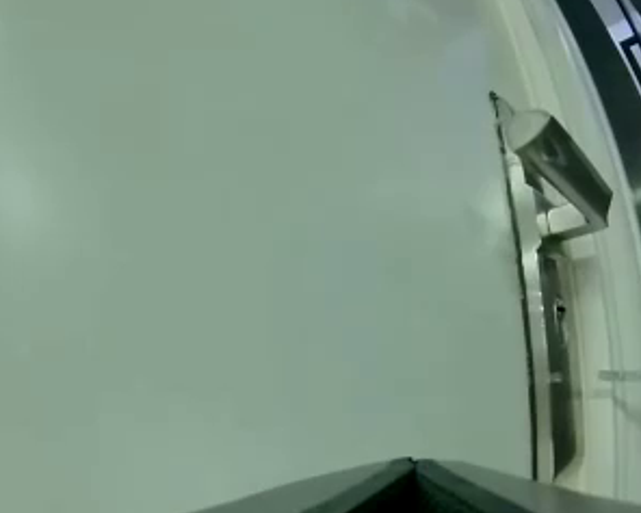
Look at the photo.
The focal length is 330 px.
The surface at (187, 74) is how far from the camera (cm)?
13.0 cm or so.
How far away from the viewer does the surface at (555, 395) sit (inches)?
Roughly 6.9 in.
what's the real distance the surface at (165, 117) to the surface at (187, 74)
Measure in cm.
I get 2.4 cm.
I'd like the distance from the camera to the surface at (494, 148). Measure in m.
0.230 m, roughly.
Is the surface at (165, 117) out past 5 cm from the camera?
yes
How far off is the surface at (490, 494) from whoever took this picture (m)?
Depth: 0.061 m.
